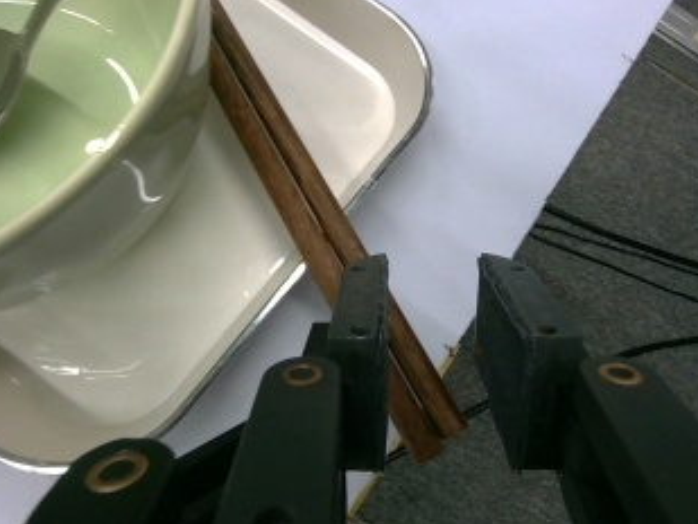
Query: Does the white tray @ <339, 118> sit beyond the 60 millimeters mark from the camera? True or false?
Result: True
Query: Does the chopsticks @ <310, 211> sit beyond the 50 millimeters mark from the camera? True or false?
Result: True
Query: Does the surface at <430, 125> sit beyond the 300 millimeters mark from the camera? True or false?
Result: False
